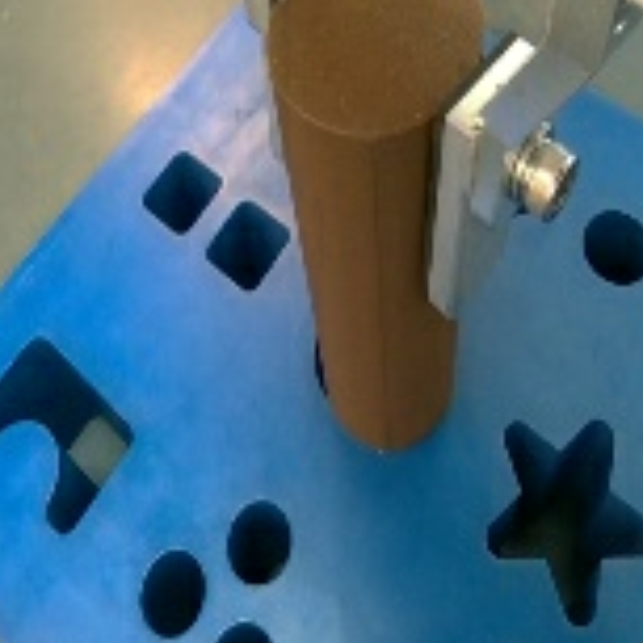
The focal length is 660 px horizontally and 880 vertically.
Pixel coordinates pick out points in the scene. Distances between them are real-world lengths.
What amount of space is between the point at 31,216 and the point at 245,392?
16.6 centimetres

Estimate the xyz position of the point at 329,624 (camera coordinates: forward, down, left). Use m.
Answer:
(0.176, 0.061, -0.002)

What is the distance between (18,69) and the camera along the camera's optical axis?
356mm

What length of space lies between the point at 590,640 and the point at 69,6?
0.353 m

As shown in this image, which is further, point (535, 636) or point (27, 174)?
point (27, 174)

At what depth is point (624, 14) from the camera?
95 mm

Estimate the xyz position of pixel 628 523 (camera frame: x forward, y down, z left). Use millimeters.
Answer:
(183, 43, -88)

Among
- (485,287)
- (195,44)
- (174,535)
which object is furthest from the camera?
(195,44)

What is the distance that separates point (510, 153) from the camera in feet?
0.335

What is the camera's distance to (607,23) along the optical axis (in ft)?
0.311

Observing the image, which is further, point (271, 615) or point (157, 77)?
point (157, 77)

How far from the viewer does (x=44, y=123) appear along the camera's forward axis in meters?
0.338

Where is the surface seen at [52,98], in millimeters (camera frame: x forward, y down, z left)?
(345, -87, 139)

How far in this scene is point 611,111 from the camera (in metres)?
0.233

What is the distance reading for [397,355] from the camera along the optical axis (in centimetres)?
15.2

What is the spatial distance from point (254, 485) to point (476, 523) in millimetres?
65

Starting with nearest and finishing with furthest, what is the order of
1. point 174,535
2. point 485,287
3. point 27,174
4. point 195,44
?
1. point 174,535
2. point 485,287
3. point 27,174
4. point 195,44

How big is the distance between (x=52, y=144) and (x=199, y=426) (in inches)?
7.25

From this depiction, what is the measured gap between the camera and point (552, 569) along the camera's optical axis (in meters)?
0.221

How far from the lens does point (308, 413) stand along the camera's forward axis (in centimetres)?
20.0

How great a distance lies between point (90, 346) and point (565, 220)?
16.1 cm

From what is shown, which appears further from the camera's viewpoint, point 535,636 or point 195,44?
point 195,44

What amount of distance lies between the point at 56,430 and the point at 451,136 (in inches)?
7.69
